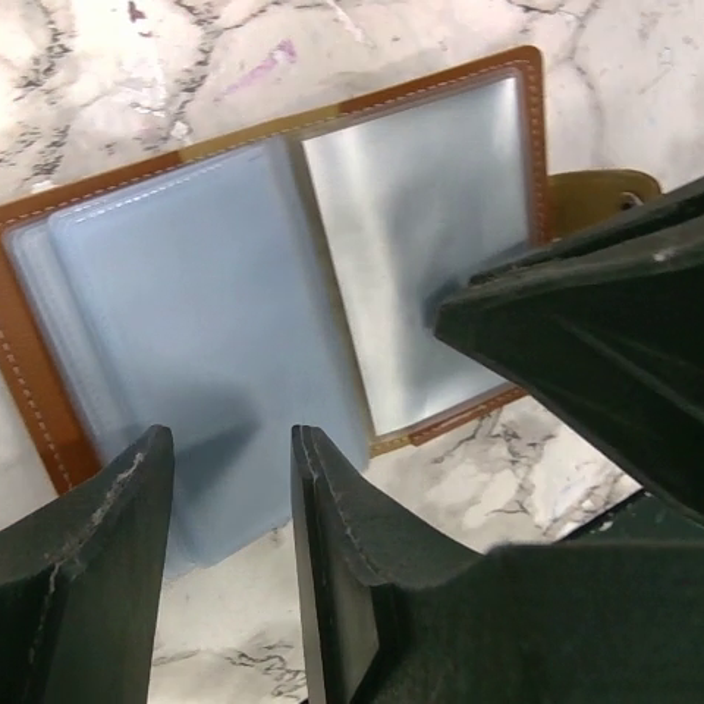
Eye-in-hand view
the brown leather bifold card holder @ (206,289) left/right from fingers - Left: 0.7 cm
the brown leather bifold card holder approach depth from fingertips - 3.1 cm
